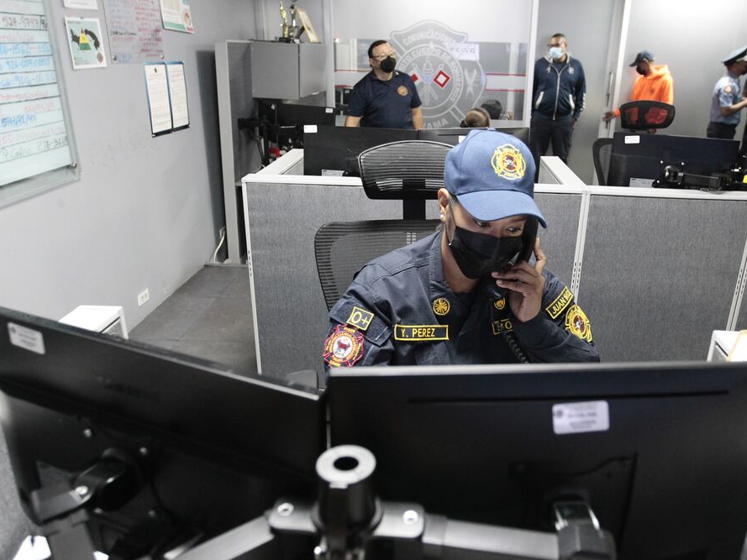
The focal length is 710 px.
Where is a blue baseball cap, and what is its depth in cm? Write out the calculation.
Pixel: (492, 175)
Endpoints: (455, 145), (544, 221)
Size in pixels = √((544 − 455)² + (221 − 145)²) = 117 px
Actual size ≈ 20.7 cm
Depth = focal length × actual size ÷ size in pixels = 710 × 20.7 ÷ 117 = 125.6 cm
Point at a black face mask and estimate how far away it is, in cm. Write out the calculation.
Pixel: (482, 252)
Endpoints: (448, 247), (518, 254)
Size in pixels = √((518 − 448)² + (254 − 247)²) = 70 px
Actual size ≈ 12.7 cm
Depth = focal length × actual size ÷ size in pixels = 710 × 12.7 ÷ 70 = 128.8 cm
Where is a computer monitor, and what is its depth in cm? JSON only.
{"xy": [576, 447], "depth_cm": 73.7}
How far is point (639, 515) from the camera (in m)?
0.788
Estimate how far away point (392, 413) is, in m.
0.708
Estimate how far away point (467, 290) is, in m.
1.403
